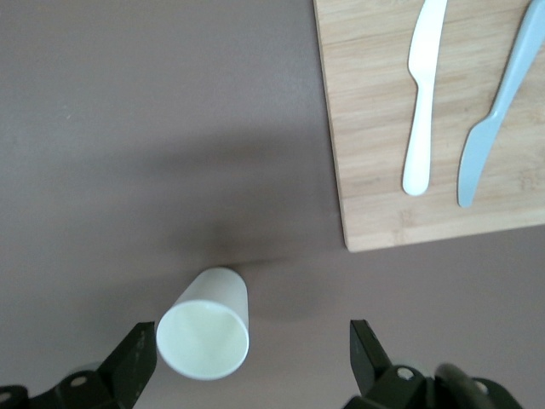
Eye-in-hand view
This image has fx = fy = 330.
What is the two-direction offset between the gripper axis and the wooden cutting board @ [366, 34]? Move the gripper 87 millimeters to the right and 186 millimeters up.
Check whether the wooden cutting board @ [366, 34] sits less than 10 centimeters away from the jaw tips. no
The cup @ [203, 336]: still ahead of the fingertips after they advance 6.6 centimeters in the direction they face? yes
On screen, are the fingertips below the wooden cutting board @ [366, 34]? Yes.
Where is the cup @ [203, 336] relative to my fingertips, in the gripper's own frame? In the gripper frame, the offset from the fingertips to the cup @ [203, 336] is 57 millimeters to the left, 83 millimeters down and 145 millimeters forward.
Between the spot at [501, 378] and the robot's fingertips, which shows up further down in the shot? The spot at [501, 378] is further down in the shot.
